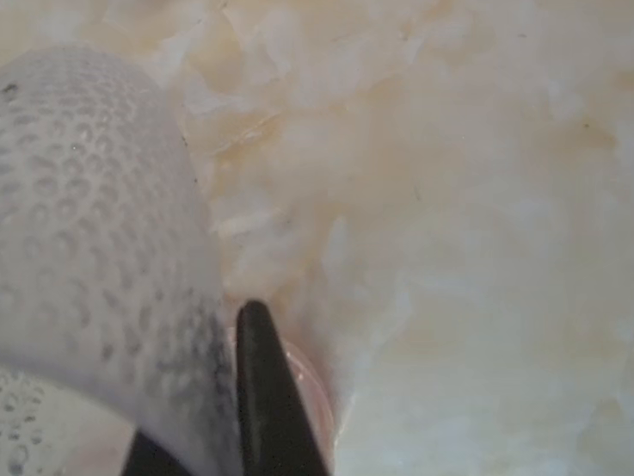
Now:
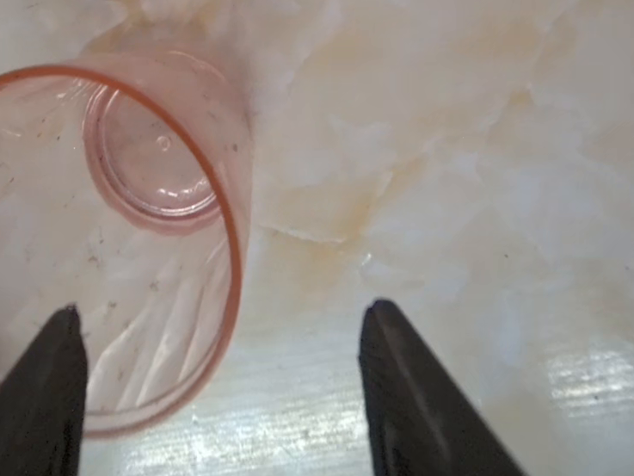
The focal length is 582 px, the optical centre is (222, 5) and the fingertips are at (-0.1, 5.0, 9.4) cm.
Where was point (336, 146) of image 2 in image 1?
[420, 434]
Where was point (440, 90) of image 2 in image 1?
[522, 391]
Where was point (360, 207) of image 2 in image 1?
out of view
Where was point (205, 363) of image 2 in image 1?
out of view
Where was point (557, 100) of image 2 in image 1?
out of view
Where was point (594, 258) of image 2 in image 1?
out of view
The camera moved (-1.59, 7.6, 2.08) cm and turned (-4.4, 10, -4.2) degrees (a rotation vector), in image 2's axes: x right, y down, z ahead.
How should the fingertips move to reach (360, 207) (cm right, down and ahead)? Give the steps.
Same point in image 1: out of view, so can't triangulate
Depth ≈ 18.4 cm
Right of the camera ≈ 4.4 cm
Down from the camera ≈ 6.0 cm
From the fingertips = (right, down, depth) − fingertips = (4.4, 6.0, 18.4) − (-0.1, 5.0, 9.4) = (4.5, 1.0, 9.0) cm
Is that point where the fingertips would close? no
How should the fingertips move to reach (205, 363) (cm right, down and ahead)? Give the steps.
Same point in image 1: out of view, so can't triangulate
Depth ≈ 11.6 cm
Right of the camera ≈ -0.3 cm
Down from the camera ≈ 6.7 cm
From the fingertips = (right, down, depth) − fingertips = (-0.3, 6.7, 11.6) − (-0.1, 5.0, 9.4) = (-0.2, 1.7, 2.2) cm
Is that point where the fingertips would close? no
